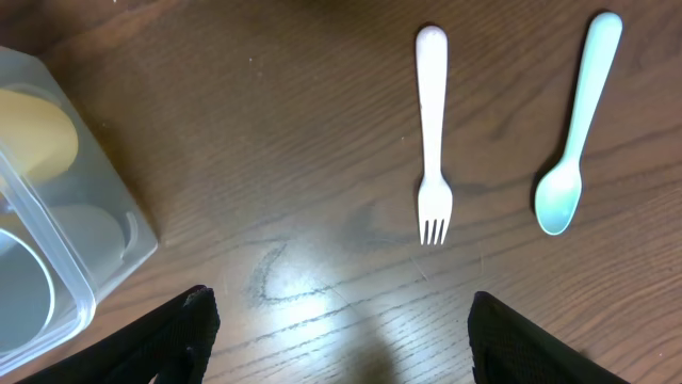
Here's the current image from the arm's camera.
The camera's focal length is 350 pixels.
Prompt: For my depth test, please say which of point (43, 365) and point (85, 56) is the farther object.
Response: Point (43, 365)

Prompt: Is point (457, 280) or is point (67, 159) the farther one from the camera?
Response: Point (457, 280)

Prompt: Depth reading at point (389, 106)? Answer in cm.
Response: 25.2 cm

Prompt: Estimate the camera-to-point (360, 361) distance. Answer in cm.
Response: 29.2 cm

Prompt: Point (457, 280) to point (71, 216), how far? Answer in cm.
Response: 27.5 cm

